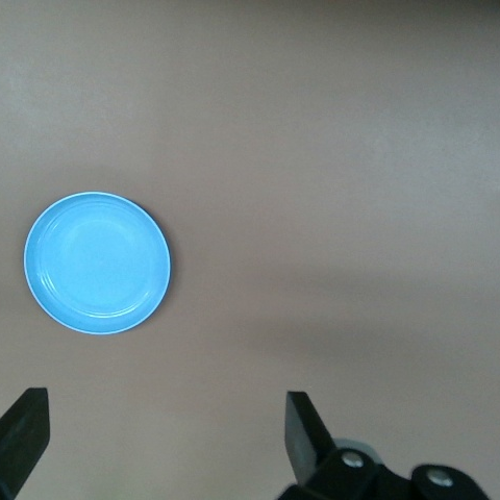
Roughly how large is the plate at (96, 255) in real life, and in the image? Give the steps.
Actual size ≈ 19.9 cm
Opposite edges: (24, 263), (170, 263)
Size in the image = 170 - 24 = 146 px
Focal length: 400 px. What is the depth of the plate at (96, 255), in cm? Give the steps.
Distance = focal length · actual size / size in the image = 400 · 19.9 / 146 = 54.5 cm
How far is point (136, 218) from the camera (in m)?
0.541
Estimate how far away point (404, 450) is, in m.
0.614
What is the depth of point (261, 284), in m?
0.567
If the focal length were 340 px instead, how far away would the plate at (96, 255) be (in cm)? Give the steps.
Distance = focal length · actual size / size in the image = 340 · 19.9 / 146 = 46.3 cm
